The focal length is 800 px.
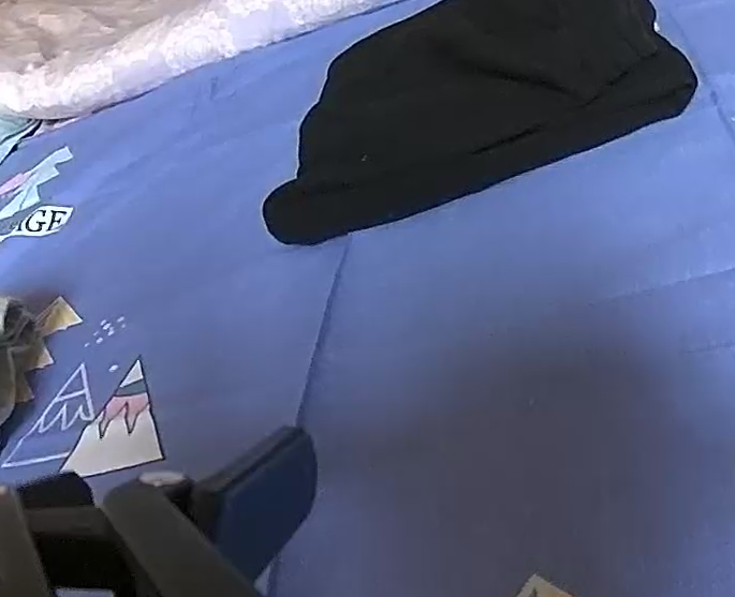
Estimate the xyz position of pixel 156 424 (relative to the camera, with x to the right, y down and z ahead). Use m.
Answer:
(-0.123, 0.072, 0.445)

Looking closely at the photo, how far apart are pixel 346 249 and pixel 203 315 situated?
0.340 ft

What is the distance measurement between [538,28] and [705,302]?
0.933 ft

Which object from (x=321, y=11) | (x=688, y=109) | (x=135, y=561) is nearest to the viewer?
(x=135, y=561)

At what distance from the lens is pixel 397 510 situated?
325mm

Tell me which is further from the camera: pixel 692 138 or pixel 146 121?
pixel 146 121

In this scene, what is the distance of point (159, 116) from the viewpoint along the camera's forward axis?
34.85 inches

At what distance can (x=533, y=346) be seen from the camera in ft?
1.188

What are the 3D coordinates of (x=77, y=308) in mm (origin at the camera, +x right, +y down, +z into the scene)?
(-229, 9, 599)

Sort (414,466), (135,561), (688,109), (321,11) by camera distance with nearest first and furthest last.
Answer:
(135,561) → (414,466) → (688,109) → (321,11)

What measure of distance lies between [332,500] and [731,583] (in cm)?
17.6

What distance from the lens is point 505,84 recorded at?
0.520 m

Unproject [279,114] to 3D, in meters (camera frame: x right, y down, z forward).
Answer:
(-0.085, -0.169, 0.727)

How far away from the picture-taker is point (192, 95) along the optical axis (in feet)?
2.922

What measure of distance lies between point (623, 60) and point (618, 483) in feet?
0.965

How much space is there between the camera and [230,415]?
1.385 feet

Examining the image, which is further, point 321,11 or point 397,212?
point 321,11

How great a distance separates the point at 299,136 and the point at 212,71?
1.076 feet

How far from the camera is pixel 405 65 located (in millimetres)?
610

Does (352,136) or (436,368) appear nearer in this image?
(436,368)

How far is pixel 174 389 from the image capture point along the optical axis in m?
0.464

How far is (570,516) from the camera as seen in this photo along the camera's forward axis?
285mm

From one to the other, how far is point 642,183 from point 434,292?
0.425 feet
